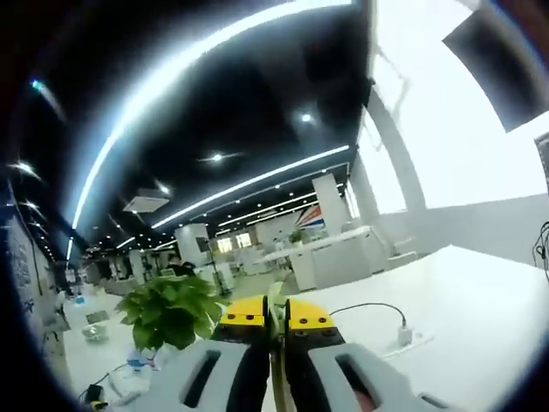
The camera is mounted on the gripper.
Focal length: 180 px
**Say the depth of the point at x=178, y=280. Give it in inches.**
18.5 in

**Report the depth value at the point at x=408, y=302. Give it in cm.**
46.7 cm

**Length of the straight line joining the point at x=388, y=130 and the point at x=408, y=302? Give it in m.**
2.308 m

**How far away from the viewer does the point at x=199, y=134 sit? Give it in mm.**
2388 mm

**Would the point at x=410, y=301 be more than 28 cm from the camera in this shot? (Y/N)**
Y

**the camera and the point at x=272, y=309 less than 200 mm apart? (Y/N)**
Y

